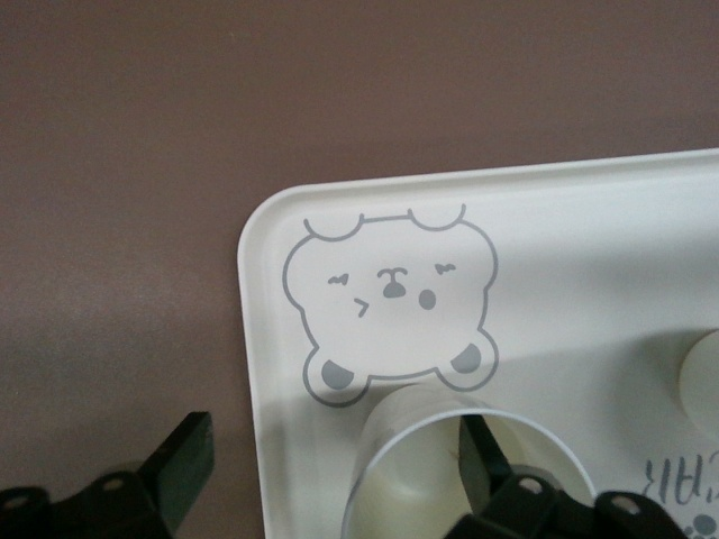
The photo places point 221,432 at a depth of 20 cm.
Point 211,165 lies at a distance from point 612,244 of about 20 cm.
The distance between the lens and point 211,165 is 21 cm.
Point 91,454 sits 20 cm from the camera.
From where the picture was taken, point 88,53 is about 21 cm away.
